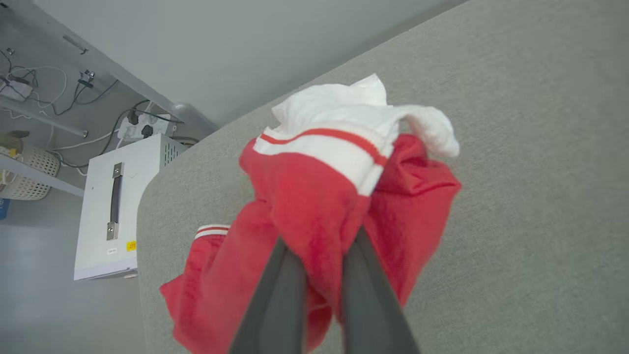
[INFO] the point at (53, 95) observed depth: 115 cm
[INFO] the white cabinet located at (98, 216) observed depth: 59 cm
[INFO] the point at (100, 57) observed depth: 39 cm
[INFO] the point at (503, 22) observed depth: 28 cm
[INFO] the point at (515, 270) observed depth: 19 cm
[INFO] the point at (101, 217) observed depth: 58 cm
